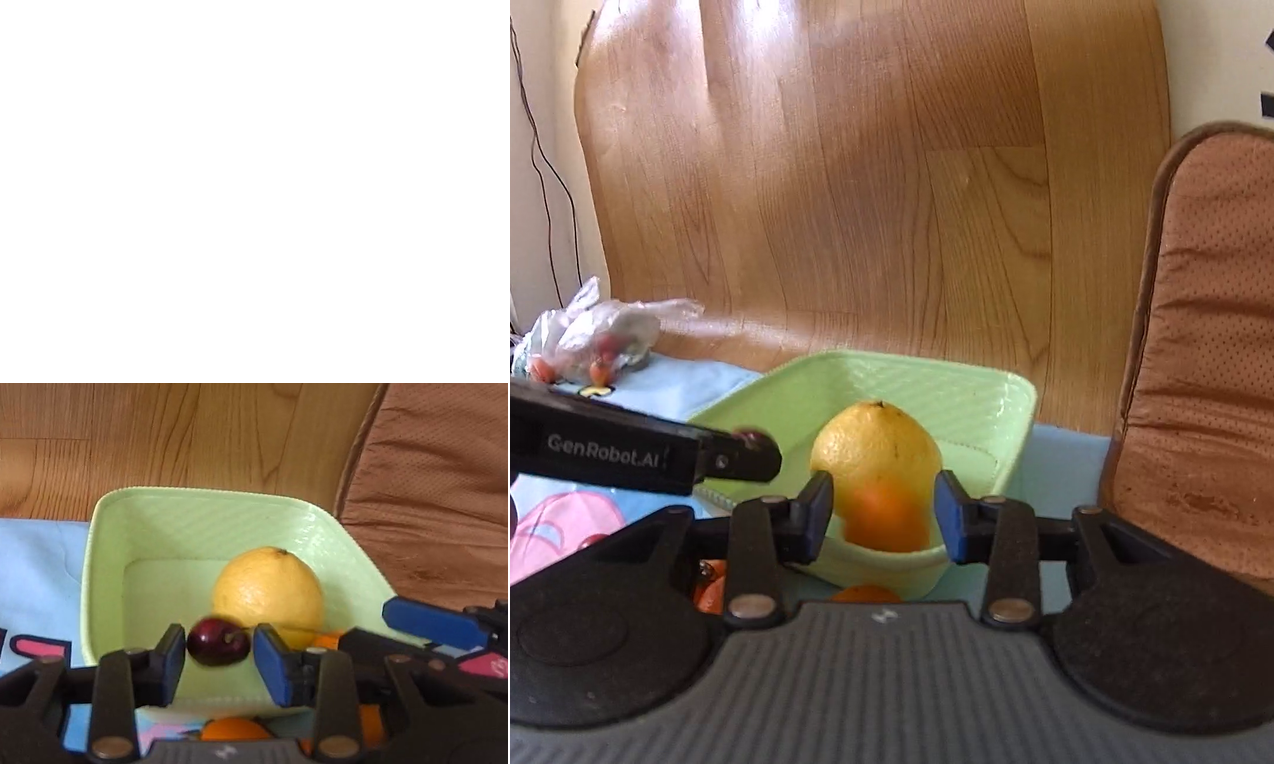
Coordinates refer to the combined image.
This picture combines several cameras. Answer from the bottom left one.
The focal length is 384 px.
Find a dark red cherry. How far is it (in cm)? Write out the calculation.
Pixel: (219, 643)
Edges: (217, 618), (217, 666)
Span in the image = 666 - 618 = 48 px
Physical span: about 2.0 cm
Depth = focal length * physical span / span in the image = 384 * 2.0 / 48 = 16.0 cm
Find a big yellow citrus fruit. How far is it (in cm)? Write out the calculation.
Pixel: (269, 592)
Edges: (222, 570), (323, 613)
Span in the image = sqrt((323 - 222)^2 + (613 - 570)^2) = 110 px
Physical span: about 6.0 cm
Depth = focal length * physical span / span in the image = 384 * 6.0 / 110 = 20.9 cm
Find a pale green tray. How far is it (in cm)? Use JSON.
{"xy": [113, 519], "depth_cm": 24.4}
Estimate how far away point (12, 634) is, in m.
0.194
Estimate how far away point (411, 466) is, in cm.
36.5
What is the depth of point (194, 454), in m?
0.341
